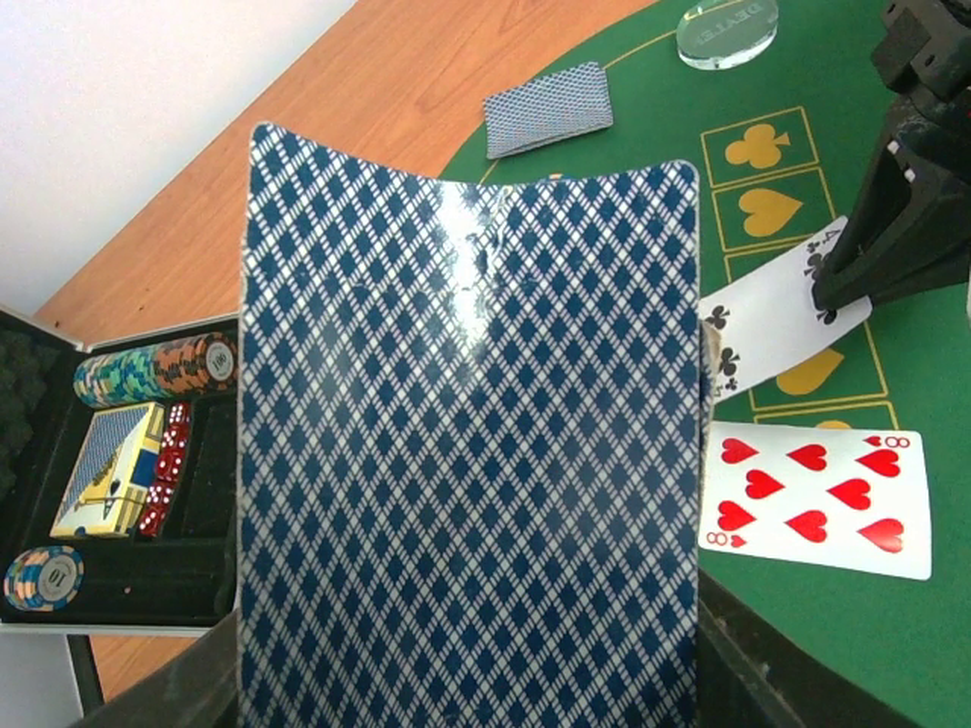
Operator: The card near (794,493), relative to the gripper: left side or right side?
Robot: Right
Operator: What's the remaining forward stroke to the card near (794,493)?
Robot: About 135 millimetres
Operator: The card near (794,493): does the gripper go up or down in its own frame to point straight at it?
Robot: Down
